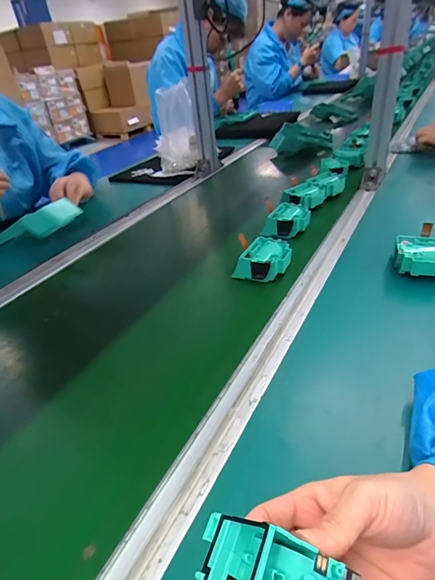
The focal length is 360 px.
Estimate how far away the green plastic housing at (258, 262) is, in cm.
55.8
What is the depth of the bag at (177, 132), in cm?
103.7
